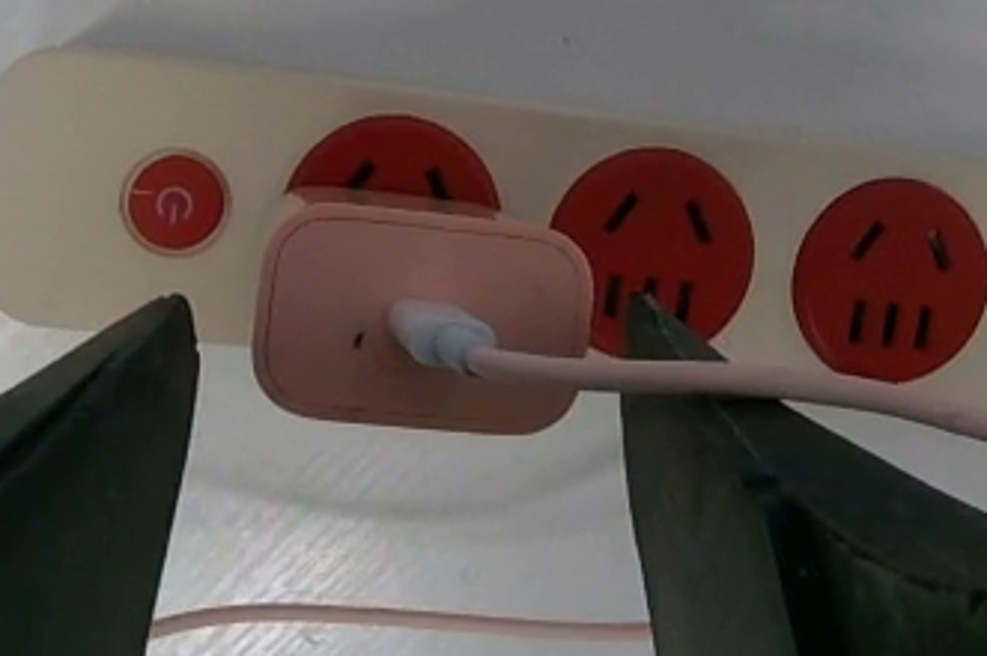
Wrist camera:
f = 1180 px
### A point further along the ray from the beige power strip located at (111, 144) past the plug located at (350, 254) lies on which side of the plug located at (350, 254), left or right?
right

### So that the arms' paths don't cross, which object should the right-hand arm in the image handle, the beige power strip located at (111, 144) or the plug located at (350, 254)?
the plug

